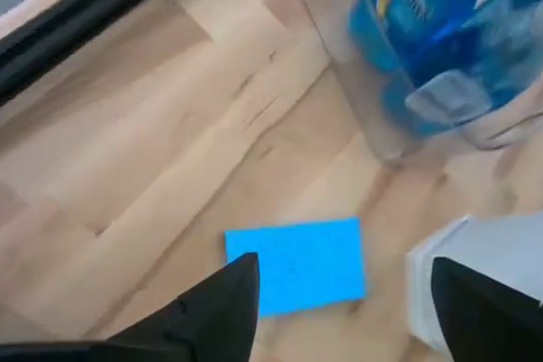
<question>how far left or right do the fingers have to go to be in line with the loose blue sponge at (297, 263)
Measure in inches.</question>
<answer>1.0 in left</answer>
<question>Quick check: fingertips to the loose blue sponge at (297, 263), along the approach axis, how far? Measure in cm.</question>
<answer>~14.9 cm</answer>
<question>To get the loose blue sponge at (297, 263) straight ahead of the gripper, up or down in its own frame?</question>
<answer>down</answer>
